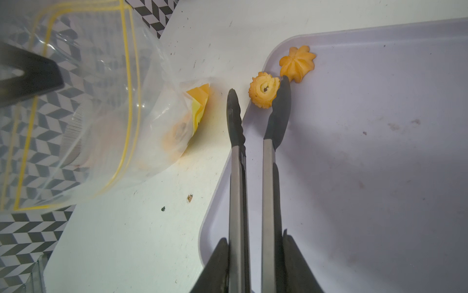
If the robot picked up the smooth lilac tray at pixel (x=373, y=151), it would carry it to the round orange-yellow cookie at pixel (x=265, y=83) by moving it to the left in the frame.
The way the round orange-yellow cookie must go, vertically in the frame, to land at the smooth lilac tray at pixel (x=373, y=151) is down.
